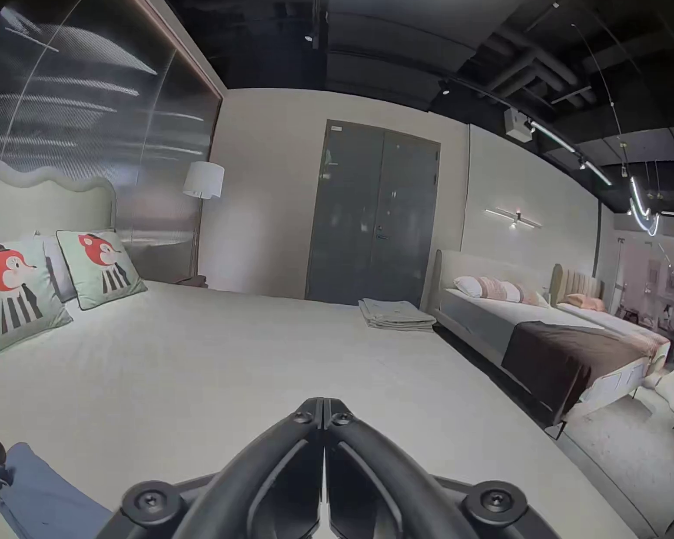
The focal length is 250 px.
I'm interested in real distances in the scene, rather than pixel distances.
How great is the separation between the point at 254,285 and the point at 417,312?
216.5 centimetres

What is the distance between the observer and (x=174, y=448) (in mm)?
250

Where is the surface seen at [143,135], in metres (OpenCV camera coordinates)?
(-1.510, -1.114, 1.379)

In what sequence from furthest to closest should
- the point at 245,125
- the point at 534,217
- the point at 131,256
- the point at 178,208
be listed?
the point at 534,217
the point at 245,125
the point at 178,208
the point at 131,256

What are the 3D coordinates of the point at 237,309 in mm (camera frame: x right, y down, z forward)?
(-419, 164, 973)

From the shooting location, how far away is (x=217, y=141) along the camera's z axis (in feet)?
8.513

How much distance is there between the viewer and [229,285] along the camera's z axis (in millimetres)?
2770

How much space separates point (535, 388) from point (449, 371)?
3.535 feet

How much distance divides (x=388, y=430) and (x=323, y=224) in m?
2.562

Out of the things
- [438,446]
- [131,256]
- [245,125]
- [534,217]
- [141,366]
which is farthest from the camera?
[534,217]

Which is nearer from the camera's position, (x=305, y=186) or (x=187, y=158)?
(x=187, y=158)

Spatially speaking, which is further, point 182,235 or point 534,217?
point 534,217

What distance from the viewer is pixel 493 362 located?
1.556 metres

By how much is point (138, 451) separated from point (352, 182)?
289.9cm

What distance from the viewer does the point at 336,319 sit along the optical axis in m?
1.022

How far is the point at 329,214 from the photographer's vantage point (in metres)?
2.796

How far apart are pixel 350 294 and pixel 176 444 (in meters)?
2.683

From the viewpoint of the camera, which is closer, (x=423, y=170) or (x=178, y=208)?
(x=178, y=208)

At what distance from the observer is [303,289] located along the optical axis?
2.858 m

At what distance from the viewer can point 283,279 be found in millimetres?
2826

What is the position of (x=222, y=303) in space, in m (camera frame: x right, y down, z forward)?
(-0.515, 0.144, 1.026)

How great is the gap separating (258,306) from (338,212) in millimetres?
1961

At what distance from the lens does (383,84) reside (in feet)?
7.764
